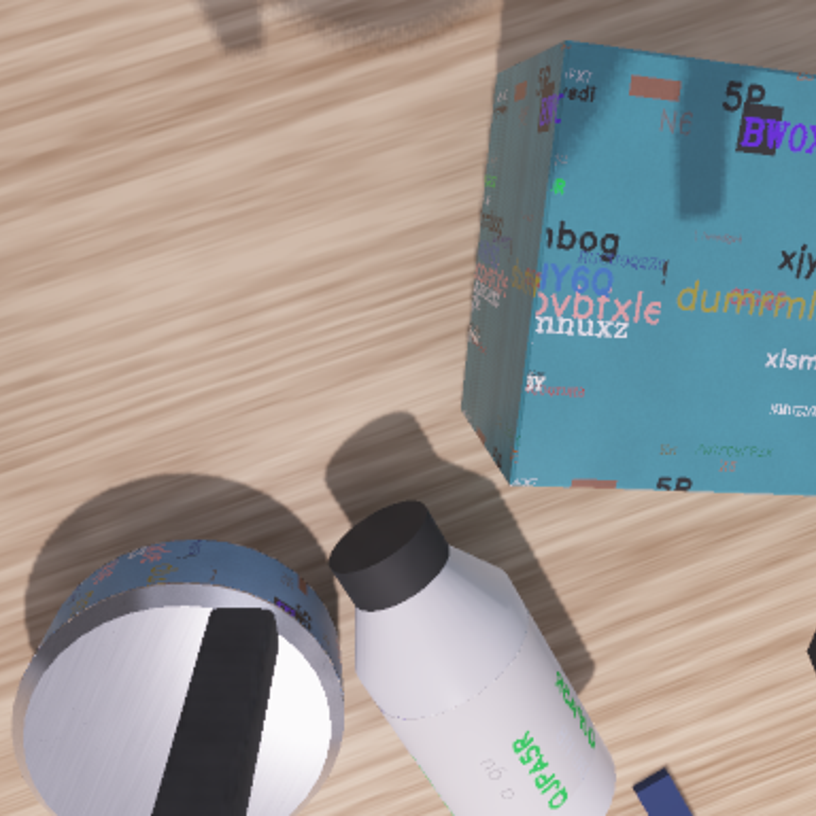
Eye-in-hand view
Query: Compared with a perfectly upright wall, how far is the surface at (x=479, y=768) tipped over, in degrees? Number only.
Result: 75
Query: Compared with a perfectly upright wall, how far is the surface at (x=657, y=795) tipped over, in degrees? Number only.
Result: 89
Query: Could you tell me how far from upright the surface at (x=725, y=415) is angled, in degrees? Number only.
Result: 90
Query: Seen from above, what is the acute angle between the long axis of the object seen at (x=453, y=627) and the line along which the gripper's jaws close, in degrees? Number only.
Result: 61
